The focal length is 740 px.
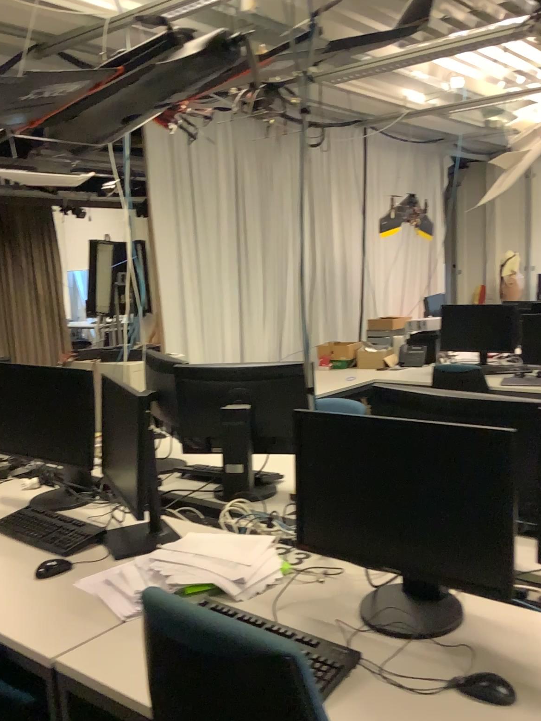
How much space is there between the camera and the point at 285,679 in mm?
1032

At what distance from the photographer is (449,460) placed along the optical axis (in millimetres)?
1600

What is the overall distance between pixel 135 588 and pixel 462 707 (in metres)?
0.93

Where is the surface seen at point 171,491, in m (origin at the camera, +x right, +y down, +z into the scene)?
(-0.37, 0.49, 2.77)

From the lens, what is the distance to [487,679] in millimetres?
1444

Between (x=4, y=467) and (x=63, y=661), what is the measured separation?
5.81 ft

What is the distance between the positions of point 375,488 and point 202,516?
990 millimetres

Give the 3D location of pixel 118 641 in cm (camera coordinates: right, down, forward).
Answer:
(-35, 65, 169)

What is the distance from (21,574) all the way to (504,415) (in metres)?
1.39

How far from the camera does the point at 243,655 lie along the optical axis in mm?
1054

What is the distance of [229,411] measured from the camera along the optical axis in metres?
2.76

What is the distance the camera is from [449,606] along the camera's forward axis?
174 cm

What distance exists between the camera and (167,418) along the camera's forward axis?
2.90m

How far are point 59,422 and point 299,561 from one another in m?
1.21

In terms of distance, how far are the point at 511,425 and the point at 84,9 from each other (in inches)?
125

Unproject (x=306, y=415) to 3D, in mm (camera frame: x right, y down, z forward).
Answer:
(89, 137, 1831)

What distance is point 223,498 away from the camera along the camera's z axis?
106 inches

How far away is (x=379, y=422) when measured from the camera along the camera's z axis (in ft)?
5.64
